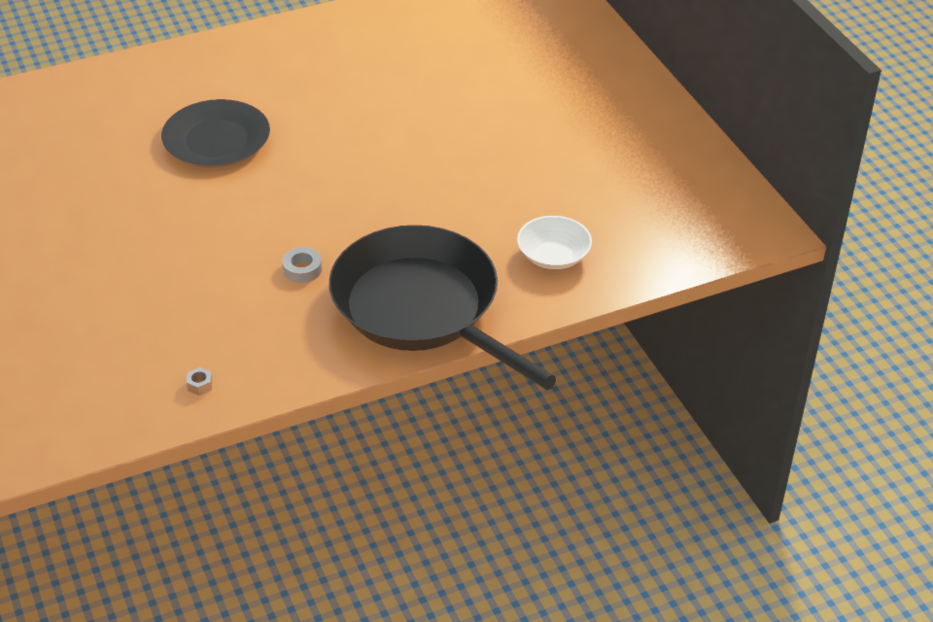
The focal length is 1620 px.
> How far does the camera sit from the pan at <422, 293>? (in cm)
approximately 234 centimeters
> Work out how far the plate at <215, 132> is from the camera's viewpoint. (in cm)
approximately 260 centimeters
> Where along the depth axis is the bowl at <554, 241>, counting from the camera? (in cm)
approximately 242 centimeters
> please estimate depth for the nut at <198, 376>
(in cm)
approximately 221 centimeters
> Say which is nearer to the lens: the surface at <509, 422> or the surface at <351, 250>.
the surface at <351, 250>
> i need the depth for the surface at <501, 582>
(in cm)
approximately 277 centimeters
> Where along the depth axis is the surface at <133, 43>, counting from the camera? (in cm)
approximately 391 centimeters
